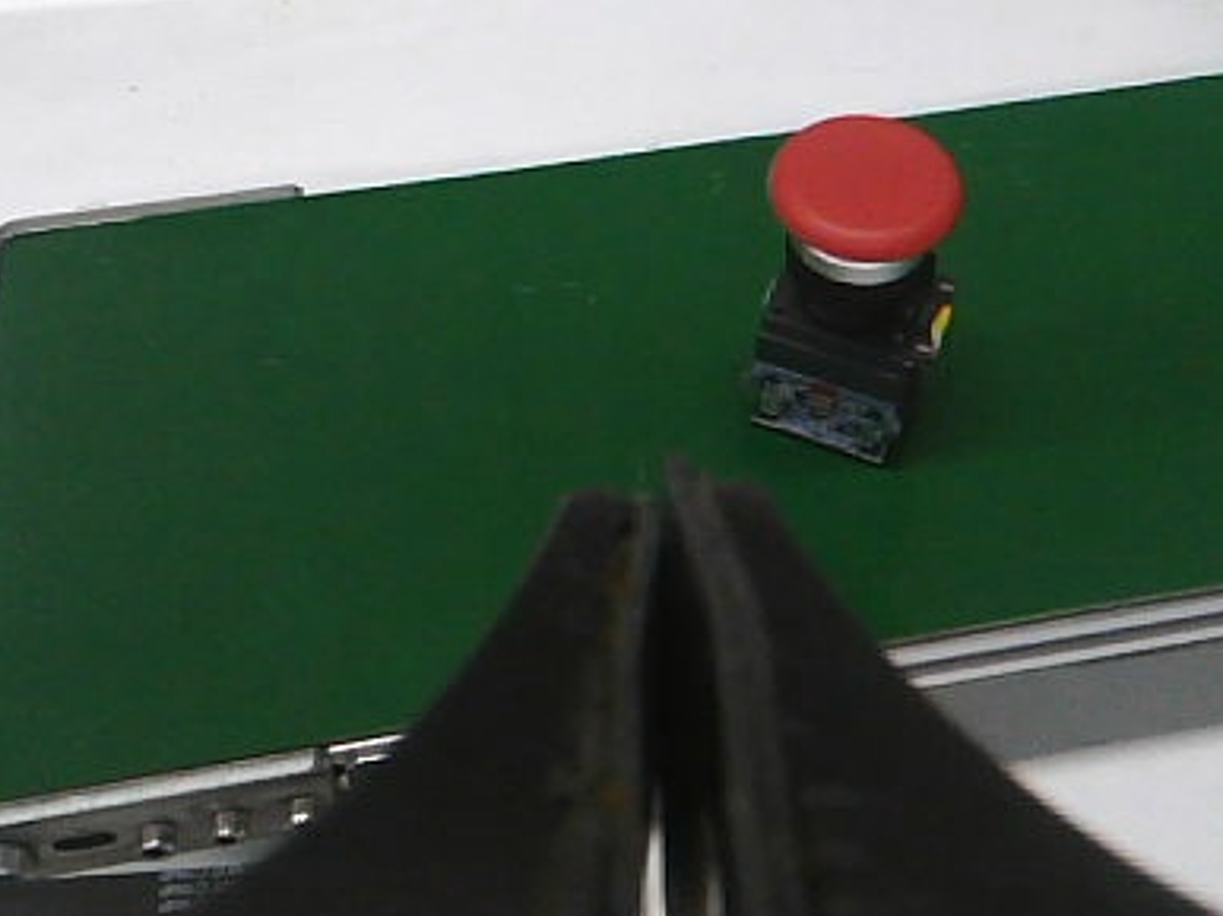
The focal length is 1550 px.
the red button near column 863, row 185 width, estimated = 3.6 centimetres.
